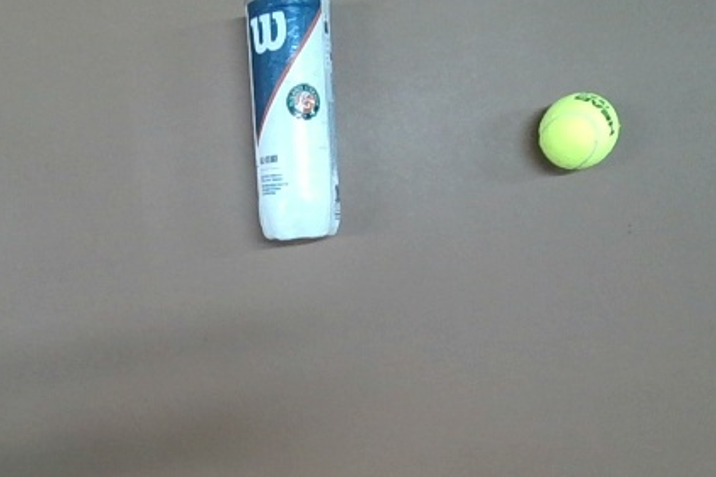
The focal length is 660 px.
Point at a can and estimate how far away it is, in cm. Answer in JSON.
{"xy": [288, 32], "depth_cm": 54.5}
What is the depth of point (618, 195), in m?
0.62
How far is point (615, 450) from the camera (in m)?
0.67
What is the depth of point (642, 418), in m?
0.67
